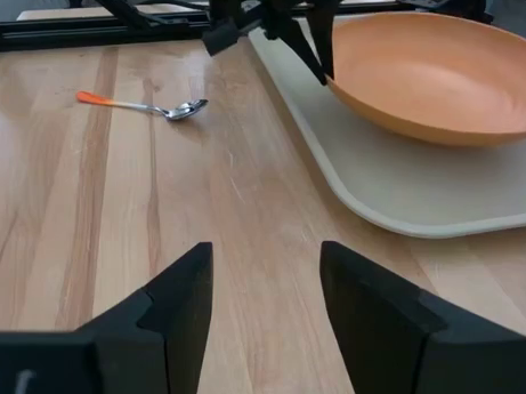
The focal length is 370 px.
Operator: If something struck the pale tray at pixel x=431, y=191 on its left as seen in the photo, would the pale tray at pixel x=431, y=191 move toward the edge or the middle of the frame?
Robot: the edge
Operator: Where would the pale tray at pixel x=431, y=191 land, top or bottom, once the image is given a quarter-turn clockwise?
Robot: bottom
